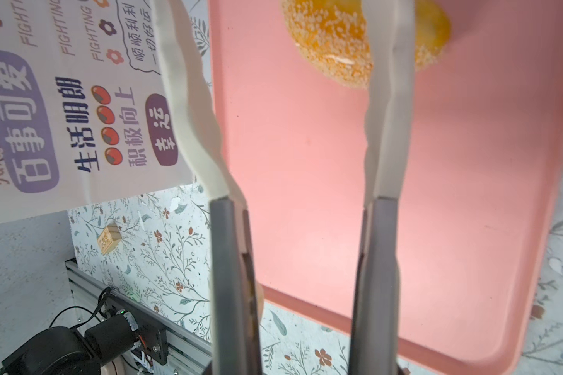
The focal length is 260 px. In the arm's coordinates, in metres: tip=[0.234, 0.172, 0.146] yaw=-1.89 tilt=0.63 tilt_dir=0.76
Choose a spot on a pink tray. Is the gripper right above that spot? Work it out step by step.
Pink tray: at (495, 100)
Going straight down, the gripper lands at: (392, 239)
Gap right in the image: about 0.057 m
Gap up in the image: about 0.093 m
Image right, in the arm's axes = (cos(yaw), sin(yaw)) = (cos(-1.89), sin(-1.89)) = (-0.314, -0.949)
Image up, in the arm's axes = (-sin(yaw), cos(yaw)) = (0.949, -0.314)
Move = gap right * image right + gap up * image up = 0.057 * (-0.314, -0.949) + 0.093 * (0.949, -0.314) = (0.070, -0.083) m
Goal = tip + move = (0.234, 0.172) + (0.070, -0.083) = (0.304, 0.089) m
Length of the move = sqrt(0.070^2 + (-0.083)^2) = 0.109 m
Lined up (within 0.02 m)? 0.109 >= 0.02, so no
